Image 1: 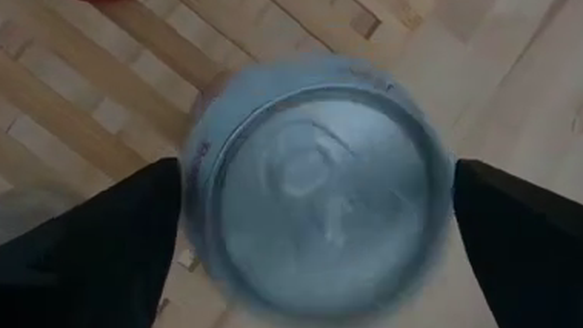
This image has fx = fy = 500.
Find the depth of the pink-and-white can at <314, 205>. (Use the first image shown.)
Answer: About 9.5 cm
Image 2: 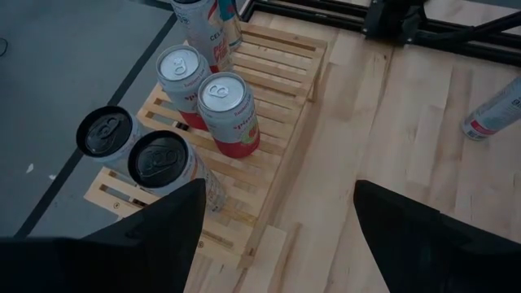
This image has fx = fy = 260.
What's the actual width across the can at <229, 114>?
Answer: About 6.1 cm
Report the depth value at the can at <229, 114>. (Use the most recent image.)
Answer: About 28.5 cm
